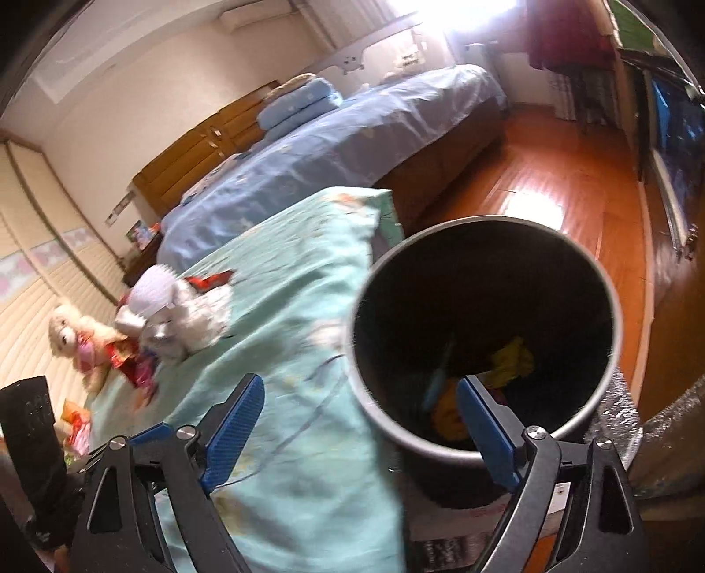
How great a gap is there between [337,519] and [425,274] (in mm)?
214

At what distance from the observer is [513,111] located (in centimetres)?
155.5

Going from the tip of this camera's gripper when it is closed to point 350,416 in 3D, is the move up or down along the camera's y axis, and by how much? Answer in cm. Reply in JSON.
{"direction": "down", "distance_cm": 2.9}

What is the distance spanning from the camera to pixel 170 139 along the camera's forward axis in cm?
173.2

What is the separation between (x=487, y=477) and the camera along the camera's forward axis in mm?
121

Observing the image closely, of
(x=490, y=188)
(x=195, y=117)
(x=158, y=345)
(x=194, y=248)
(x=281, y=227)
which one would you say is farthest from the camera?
(x=195, y=117)

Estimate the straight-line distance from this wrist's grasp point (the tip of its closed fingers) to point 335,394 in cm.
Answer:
3.5

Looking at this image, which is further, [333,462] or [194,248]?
[194,248]

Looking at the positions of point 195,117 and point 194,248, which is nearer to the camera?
point 194,248

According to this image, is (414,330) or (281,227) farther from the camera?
(281,227)

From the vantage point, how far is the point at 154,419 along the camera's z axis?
216 millimetres

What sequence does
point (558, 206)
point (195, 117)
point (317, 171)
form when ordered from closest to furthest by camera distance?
point (317, 171) → point (558, 206) → point (195, 117)

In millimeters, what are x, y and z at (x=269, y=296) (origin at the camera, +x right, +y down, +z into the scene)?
(-81, -5, 242)

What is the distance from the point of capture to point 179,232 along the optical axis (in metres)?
0.561

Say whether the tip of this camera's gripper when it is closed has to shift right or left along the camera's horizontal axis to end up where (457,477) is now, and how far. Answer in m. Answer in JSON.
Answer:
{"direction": "right", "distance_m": 0.058}

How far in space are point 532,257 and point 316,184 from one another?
1.913 feet

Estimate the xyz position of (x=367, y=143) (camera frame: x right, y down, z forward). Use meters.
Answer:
(0.028, -0.469, 0.702)

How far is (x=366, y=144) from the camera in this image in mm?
701

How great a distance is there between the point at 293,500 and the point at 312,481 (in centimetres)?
1.6

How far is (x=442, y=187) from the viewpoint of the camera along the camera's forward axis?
102.4 centimetres

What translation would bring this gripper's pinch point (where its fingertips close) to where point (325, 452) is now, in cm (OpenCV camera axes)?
(-1.8, 4.4, 0.0)

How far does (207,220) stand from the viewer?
0.554 metres

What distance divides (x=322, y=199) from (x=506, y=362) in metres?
0.313

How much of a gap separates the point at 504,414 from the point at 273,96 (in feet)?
6.519

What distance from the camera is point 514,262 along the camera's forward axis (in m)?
0.224

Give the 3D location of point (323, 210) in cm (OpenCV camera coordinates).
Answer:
(-4.3, -11.6, 32.5)

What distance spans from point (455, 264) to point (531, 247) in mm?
77
